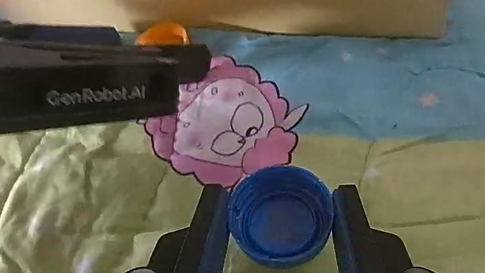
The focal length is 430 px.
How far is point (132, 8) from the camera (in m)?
0.239
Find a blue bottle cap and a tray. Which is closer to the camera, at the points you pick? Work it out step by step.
Blue bottle cap: at (281, 225), depth ≈ 12.2 cm
Tray: at (292, 9), depth ≈ 22.1 cm
Compare the depths: 12.2 < 22.1
Closer to the camera: blue bottle cap
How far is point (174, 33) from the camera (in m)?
0.235
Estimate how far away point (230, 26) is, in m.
0.235
